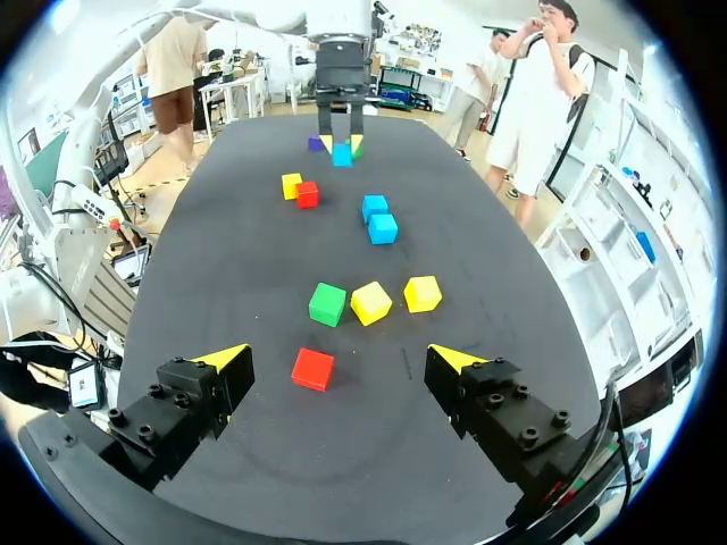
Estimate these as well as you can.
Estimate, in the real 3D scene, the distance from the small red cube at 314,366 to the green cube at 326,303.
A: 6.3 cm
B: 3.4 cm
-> A
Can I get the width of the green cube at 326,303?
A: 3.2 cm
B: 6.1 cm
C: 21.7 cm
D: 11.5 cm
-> A
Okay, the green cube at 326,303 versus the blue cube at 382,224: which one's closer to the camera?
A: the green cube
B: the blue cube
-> A
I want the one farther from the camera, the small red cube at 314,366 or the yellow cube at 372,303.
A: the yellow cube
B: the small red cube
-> A
